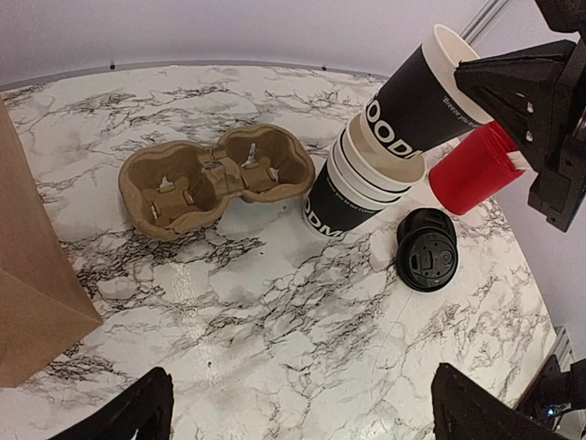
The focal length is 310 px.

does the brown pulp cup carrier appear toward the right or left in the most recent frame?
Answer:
left
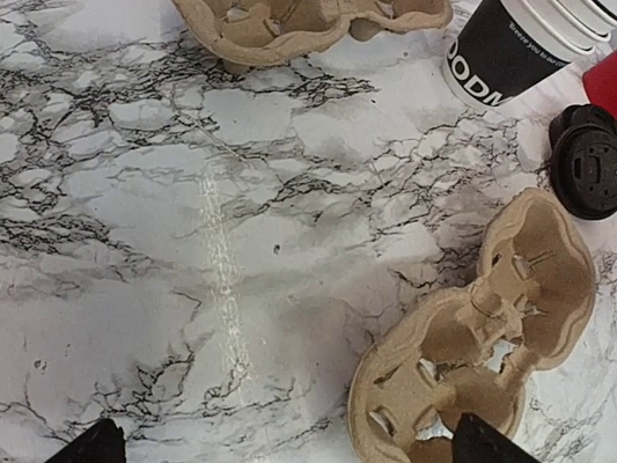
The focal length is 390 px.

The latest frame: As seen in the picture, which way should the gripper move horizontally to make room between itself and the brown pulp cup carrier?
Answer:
left
